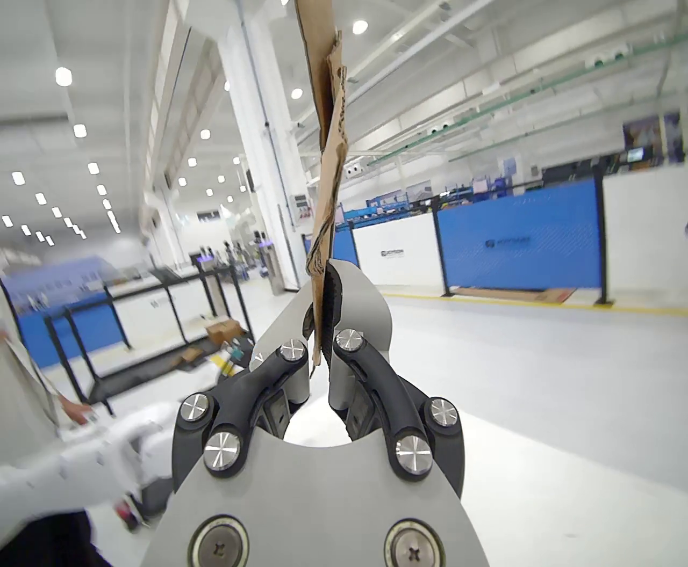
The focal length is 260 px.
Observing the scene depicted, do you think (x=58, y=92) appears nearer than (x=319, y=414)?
No

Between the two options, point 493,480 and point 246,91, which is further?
point 246,91

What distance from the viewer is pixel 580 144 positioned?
350.6 cm

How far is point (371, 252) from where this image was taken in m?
3.644

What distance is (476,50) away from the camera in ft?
12.529

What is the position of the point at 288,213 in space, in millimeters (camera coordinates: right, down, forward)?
(-585, -876, 3638)

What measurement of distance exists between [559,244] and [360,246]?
2.265m

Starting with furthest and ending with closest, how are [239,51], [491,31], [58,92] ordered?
[491,31] → [58,92] → [239,51]

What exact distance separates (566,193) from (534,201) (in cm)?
24.7

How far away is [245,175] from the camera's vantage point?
5.929m

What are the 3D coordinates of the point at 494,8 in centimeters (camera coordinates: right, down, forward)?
(237.6, -380.5, 321.0)

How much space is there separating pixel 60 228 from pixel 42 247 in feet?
1.716

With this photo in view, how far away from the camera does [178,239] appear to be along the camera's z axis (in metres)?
5.645

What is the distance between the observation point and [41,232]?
516.6 centimetres

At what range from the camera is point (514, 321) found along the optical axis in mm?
2145

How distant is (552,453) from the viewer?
41.0 cm

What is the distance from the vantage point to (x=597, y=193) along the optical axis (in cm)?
187.6

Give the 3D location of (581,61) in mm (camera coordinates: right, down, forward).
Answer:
(3639, -3081, 3155)

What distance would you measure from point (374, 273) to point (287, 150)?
6.618 ft

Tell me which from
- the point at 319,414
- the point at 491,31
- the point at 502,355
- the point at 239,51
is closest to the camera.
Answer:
the point at 319,414

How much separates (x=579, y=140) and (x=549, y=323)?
11.492 feet

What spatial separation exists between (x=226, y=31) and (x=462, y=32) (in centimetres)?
348.0

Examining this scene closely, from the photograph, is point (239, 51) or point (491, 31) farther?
point (491, 31)
